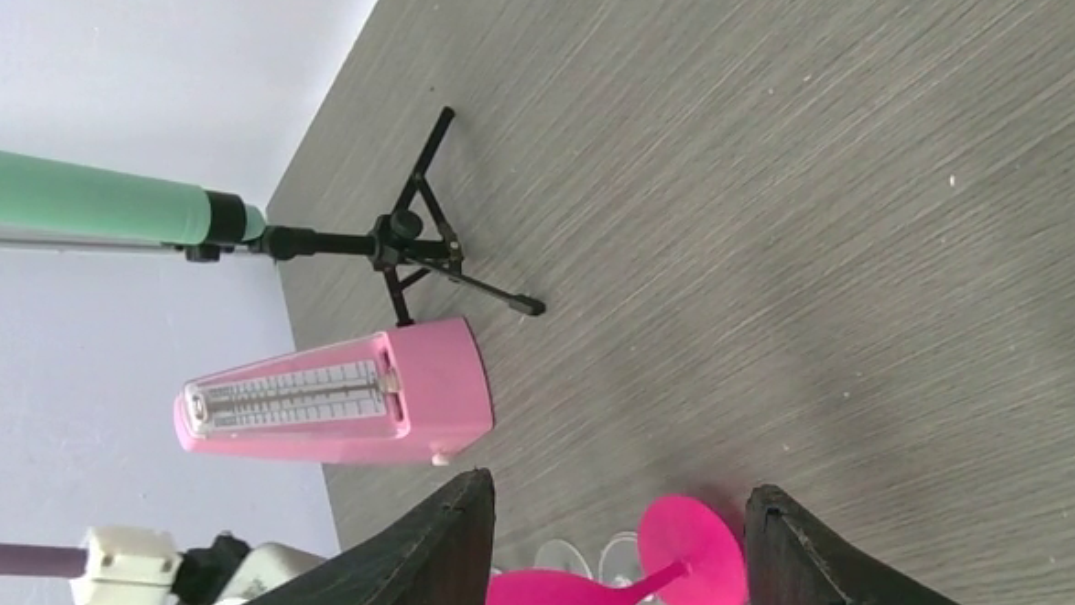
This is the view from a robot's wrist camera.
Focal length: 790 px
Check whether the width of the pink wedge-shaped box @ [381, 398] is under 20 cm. yes
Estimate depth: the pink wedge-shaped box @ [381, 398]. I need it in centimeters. 56.1 cm
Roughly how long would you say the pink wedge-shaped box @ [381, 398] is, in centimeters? 20.4 cm
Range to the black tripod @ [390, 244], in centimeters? 54.9 cm
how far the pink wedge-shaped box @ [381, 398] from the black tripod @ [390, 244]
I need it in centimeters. 10.8 cm
